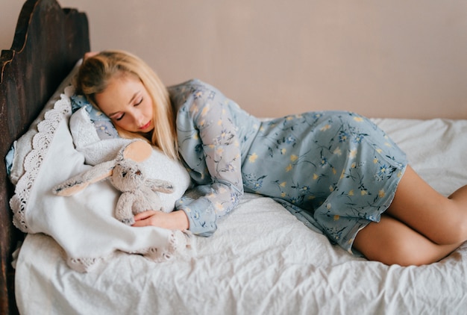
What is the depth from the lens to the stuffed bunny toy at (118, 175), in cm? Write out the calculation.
Edges: (56, 195), (145, 141)
Actual size parallel to the image plane ≈ 26.4 cm
Apparent size = sqrt((145 - 56)^2 + (195 - 141)^2) = 104 px
Focal length ≈ 430 px
Depth = focal length * actual size / apparent size = 430 * 26.4 / 104 = 109.2 cm
